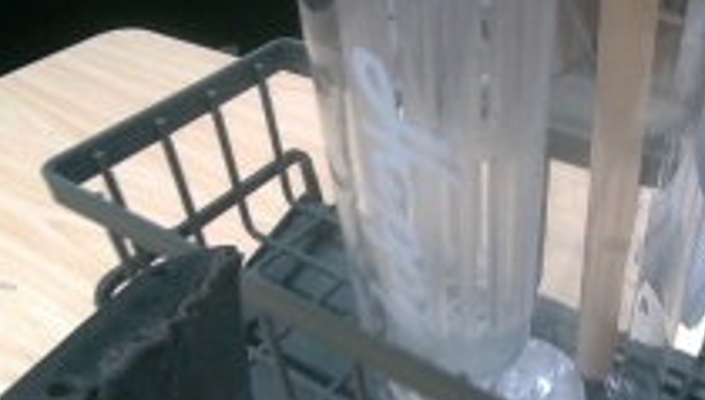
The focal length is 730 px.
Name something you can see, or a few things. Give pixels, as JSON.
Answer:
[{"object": "wooden stick", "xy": [622, 85]}]

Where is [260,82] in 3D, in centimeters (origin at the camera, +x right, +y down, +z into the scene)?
(-2.9, -3.8, 24.7)

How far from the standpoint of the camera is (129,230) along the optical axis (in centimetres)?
18.4

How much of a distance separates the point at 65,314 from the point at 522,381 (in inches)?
8.94

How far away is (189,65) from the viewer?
18.94 inches

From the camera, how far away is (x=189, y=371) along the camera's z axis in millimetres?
82

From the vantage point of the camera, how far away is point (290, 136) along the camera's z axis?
0.401m

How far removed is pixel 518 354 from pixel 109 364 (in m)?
0.087

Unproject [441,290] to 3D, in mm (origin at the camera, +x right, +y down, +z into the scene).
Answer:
(17, 17, 133)

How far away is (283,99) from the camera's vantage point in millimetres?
433

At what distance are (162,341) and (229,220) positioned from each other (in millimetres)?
273

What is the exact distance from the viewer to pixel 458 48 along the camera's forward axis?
0.110m

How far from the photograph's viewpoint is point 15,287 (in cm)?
32.8

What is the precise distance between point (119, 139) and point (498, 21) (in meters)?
0.136

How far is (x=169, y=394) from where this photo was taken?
7.8cm
